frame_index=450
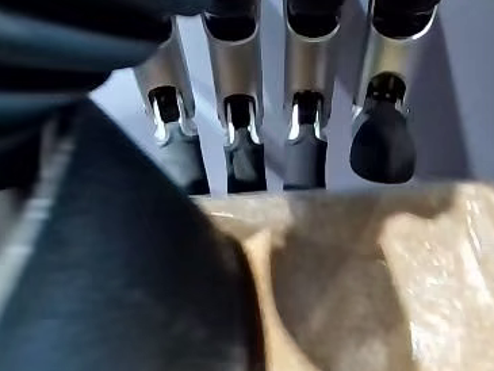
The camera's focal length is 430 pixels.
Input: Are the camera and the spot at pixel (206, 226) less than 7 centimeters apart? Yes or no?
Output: no
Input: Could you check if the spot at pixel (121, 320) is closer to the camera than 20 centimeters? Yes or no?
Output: yes
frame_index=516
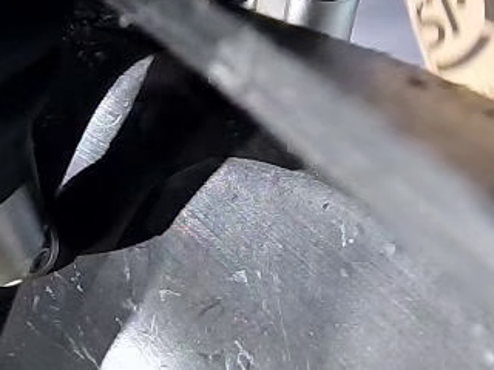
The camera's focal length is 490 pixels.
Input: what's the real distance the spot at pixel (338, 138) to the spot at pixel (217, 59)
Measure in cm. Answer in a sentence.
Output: Measured in 3D, the distance from the spot at pixel (338, 138) to the spot at pixel (217, 59) is 2.6 centimeters.
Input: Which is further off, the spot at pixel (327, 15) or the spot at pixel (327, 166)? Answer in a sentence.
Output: Ranking the spot at pixel (327, 15) and the spot at pixel (327, 166) by depth, the farther comes out as the spot at pixel (327, 15).
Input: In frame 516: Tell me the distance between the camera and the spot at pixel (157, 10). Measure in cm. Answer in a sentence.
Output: The depth of the spot at pixel (157, 10) is 8.5 centimeters.
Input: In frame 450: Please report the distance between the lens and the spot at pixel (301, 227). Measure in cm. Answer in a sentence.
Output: Relative to the camera, the spot at pixel (301, 227) sits at a depth of 12.4 centimeters.
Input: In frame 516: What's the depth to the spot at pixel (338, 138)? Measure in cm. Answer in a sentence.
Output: From where the picture was taken, the spot at pixel (338, 138) is about 8.2 centimeters away.
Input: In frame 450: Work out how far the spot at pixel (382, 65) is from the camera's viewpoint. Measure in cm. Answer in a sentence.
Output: Looking through the camera, the spot at pixel (382, 65) is about 11.8 centimeters away.
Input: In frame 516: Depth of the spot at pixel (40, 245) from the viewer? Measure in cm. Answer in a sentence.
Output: The camera sees the spot at pixel (40, 245) at a depth of 10.2 centimeters.
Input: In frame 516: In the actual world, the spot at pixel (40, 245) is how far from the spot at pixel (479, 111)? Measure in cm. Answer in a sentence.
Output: The actual distance between the spot at pixel (40, 245) and the spot at pixel (479, 111) is close to 9.0 centimeters.
